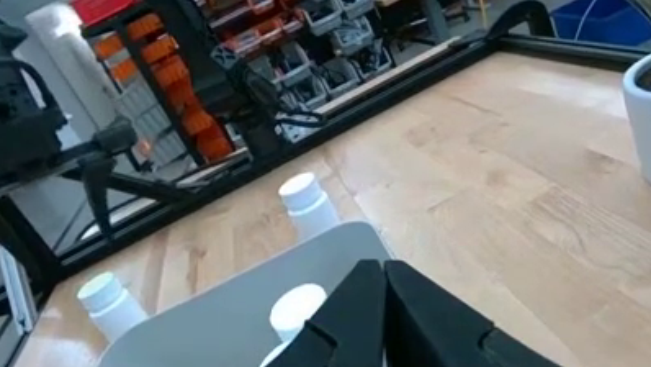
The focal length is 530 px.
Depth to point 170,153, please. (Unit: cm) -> 314.4 cm
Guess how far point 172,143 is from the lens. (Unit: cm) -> 309.6 cm
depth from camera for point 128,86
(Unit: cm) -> 302.7 cm
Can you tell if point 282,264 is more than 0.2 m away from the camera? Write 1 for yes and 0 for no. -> 1
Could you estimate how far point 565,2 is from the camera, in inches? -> 128.2 in
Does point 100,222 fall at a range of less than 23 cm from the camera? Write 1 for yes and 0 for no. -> 0
